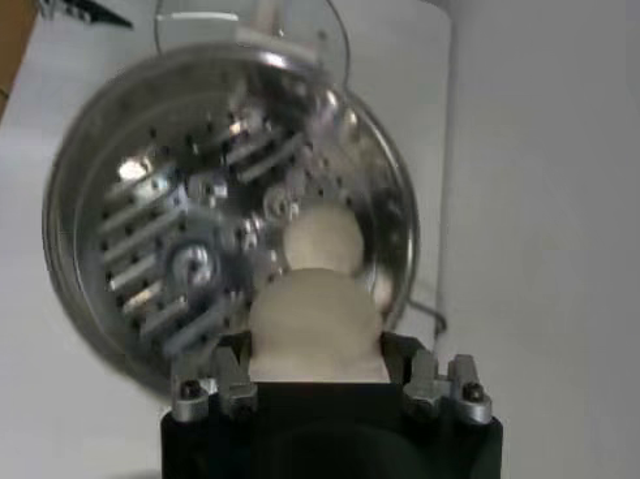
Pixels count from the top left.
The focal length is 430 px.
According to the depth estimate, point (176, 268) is 14.6 inches from the camera.
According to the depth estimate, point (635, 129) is 15.8 inches from the camera.
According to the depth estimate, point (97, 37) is 21.4 inches from the camera.
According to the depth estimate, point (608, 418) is 14.4 inches from the camera.
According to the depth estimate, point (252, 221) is 15.8 inches from the camera.
